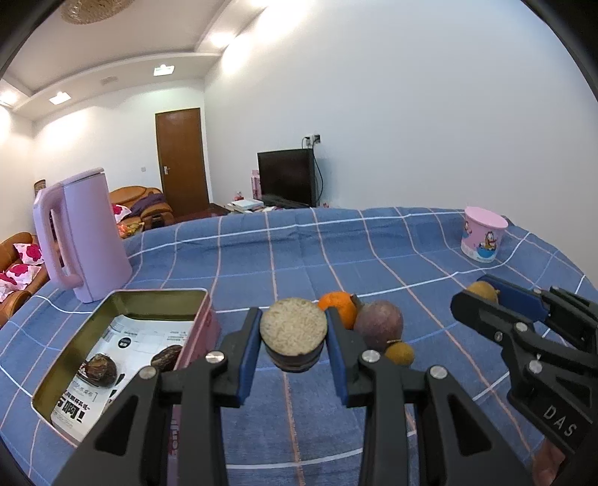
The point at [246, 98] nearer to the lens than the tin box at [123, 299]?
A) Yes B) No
B

